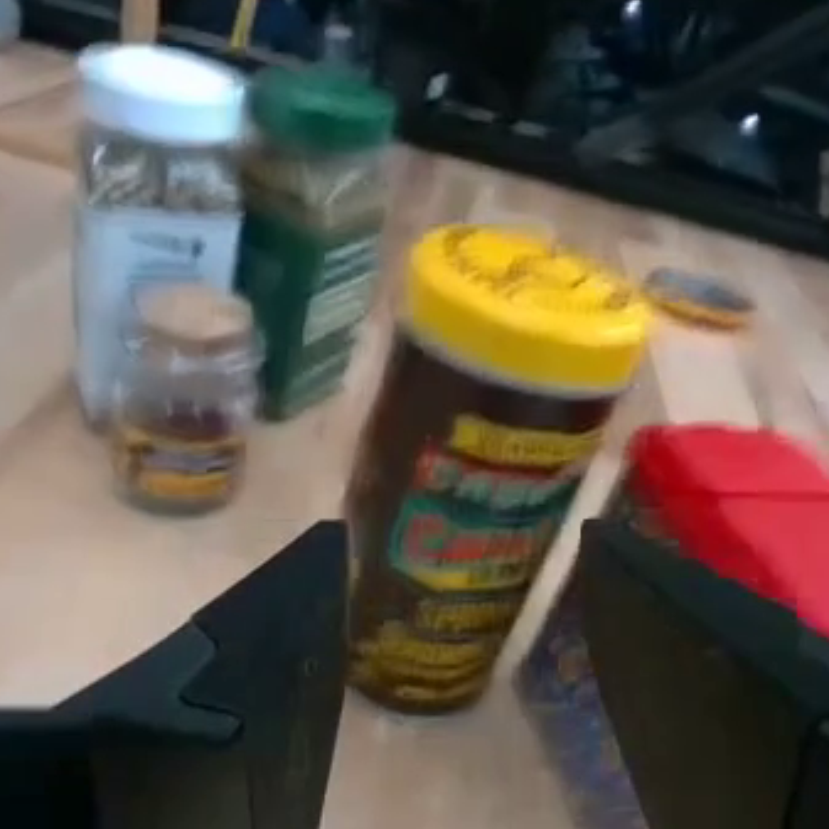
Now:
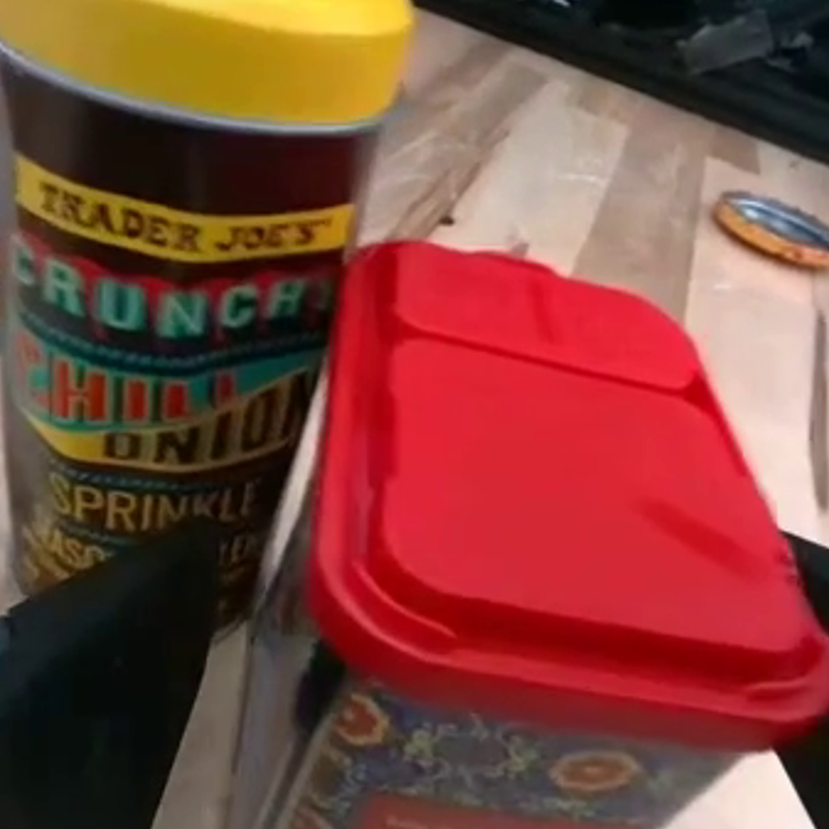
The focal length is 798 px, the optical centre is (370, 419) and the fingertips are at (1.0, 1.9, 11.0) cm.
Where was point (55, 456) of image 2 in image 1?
[424, 590]
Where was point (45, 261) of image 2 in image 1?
[464, 475]
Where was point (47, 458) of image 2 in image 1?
[412, 592]
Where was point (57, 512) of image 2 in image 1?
[415, 627]
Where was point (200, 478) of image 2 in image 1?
[517, 587]
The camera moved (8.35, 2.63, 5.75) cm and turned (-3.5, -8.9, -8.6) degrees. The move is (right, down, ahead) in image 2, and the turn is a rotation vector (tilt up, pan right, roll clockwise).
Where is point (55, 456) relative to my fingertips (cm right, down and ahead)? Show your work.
In image 1: (424, 590)
Lens distortion: small
Corrected for the turn = (424, 590) rotated by (3.5, 8.9, 8.6) degrees = (526, 558)
Shift in x = 526 - 55 = 471 px
Pixels from centre = 526 - 370 = 156 px
Depth = (focal length × move right - pixels from centre × move ahead) / shift = (798 × 8.35 - 156 × 5.75) / 471 = (6663.3 - 897) / 471 = 5766.3 / 471 = 12.2 cm
Right of the camera = (x - centre x) × depth / focal length = (55 - 370) × 12.2 / 798 = -4.8 cm
Down from the camera = (y - centre y) × depth / focal length = (456 - 419) × 12.2 / 798 = 0.6 cm
From the fingertips = (right, down, depth) - fingertips = (-4.8, 0.6, 12.2) - (1.0, 1.9, 11.0) = (-5.8, -1.3, 1.2) cm
Between the fingers? no
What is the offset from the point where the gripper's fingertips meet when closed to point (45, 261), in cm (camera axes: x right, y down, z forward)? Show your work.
In image 1: (464, 475)
Lens distortion: small
Corrected for the turn = (464, 475) rotated by (3.5, 8.9, 8.6) degrees = (586, 450)
Shift in x = 586 - 45 = 541 px
Pixels from centre = 586 - 370 = 216 px
Depth = (focal length × move right - pixels from centre × move ahead) / shift = (798 × 8.35 - 216 × 5.75) / 541 = (6663.3 - 1242) / 541 = 5421.3 / 541 = 10.0 cm
Right of the camera = (x - centre x) × depth / focal length = (45 - 370) × 10.0 / 798 = -4.1 cm
Down from the camera = (y - centre y) × depth / focal length = (261 - 419) × 10.0 / 798 = -2.0 cm
From the fingertips = (right, down, depth) - fingertips = (-4.1, -2.0, 10.0) - (1.0, 1.9, 11.0) = (-5.1, -3.9, -1.0) cm
Between the fingers? no
